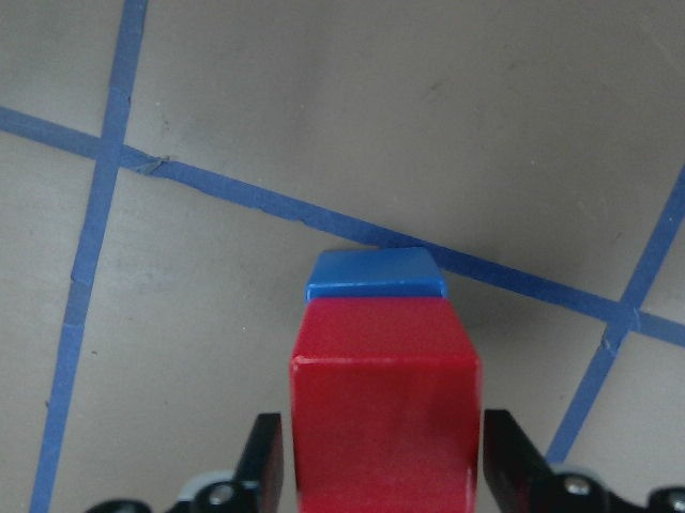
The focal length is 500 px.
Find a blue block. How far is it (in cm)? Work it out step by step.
Position in the image: (405, 271)
Endpoints: (311, 276), (439, 271)
Size in the image = √((439 − 311)² + (276 − 271)²) = 128 px
Real size ≈ 4.7 cm
Distance from the camera = focal length × real size ÷ size in the image = 500 × 4.7 ÷ 128 = 18.4 cm
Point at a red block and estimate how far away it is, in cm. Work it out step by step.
Position in the image: (386, 368)
Endpoints: (292, 405), (478, 405)
Size in the image = 478 − 292 = 186 px
Real size ≈ 4.9 cm
Distance from the camera = focal length × real size ÷ size in the image = 500 × 4.9 ÷ 186 = 13.2 cm
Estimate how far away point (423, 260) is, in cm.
19.7
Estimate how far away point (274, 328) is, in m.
0.230
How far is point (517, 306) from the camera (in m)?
0.223
